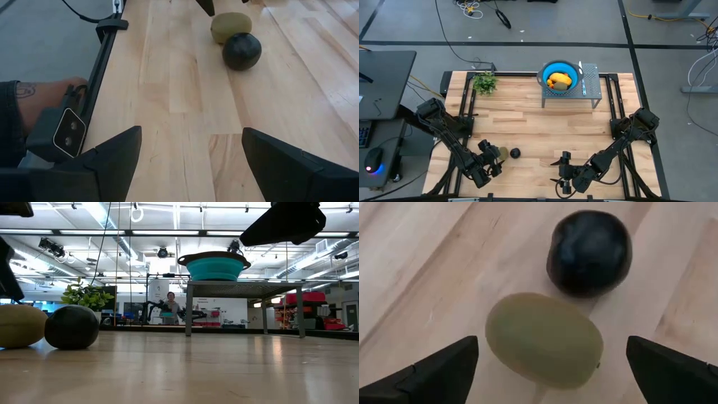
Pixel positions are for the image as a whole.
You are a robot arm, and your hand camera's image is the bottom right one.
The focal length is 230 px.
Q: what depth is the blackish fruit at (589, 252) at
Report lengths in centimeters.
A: 14 cm.
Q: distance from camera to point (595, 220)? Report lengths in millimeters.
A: 146 mm.
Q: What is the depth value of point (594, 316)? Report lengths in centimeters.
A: 17 cm.
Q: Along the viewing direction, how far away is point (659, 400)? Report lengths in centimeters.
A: 8 cm.
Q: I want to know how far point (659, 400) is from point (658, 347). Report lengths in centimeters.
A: 2 cm.
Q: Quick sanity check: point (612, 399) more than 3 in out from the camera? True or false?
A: True.
